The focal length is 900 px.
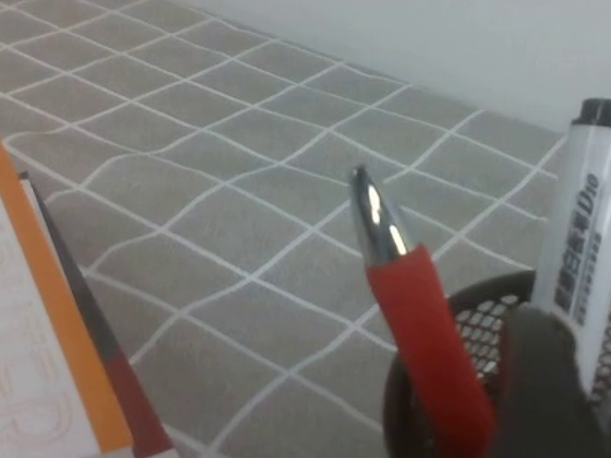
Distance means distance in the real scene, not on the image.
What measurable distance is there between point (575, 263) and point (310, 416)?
140 millimetres

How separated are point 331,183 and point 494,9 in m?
0.142

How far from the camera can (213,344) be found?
320 millimetres

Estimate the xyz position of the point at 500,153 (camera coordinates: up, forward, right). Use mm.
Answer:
(38, 448, 98)

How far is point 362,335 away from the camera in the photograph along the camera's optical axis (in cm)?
32.8

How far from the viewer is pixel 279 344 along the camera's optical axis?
322 mm

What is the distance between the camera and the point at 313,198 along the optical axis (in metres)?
0.402

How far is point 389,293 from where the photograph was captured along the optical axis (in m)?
0.156

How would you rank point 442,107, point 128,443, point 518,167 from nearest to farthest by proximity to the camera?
point 128,443, point 518,167, point 442,107

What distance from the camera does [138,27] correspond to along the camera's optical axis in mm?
554

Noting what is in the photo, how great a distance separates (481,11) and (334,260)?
0.191 metres

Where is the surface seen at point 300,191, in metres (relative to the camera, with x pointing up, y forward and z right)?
(0.017, 0.406, -0.002)

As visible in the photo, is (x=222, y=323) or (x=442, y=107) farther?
(x=442, y=107)

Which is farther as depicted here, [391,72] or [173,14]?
[173,14]

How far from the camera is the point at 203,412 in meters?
0.295

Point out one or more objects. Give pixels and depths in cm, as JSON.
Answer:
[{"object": "white marker", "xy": [587, 233], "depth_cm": 17.6}, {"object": "red pen", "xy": [422, 319], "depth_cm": 15.6}]

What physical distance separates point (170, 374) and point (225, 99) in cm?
20.9

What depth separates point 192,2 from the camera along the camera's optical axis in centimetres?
59.8
